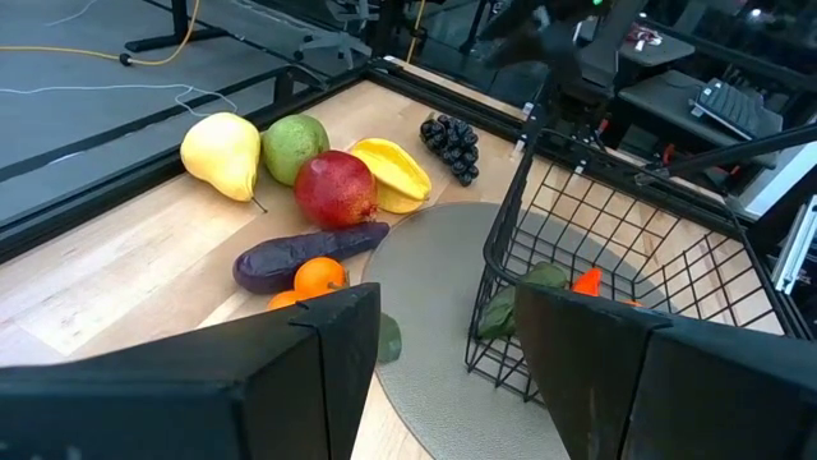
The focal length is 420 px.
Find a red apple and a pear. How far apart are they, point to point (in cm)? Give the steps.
Red apple: pixel (336, 185), depth ≈ 41.7 cm
Pear: pixel (222, 139), depth ≈ 42.9 cm
Difference in the image plane ≈ 13.1 cm
Depth difference = 42.9 - 41.7 = 1.2 cm
Straight-line distance = √(difference in the image plane² + depth difference²) = √(13.1² + 1.2²) = 13.2 cm
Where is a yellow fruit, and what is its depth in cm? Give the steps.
Location: (404, 183)
Edge pixels: (376, 138), (413, 210)
Size in pixels = √((413 - 376)² + (210 - 138)²) = 81 px
Actual size ≈ 9.7 cm
Distance from the camera = focal length × actual size / size in pixels = 420 × 9.7 / 81 = 50.3 cm
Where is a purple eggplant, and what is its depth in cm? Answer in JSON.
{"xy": [264, 267], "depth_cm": 35.9}
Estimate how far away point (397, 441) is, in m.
0.304
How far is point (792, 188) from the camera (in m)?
0.693
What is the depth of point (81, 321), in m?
0.303
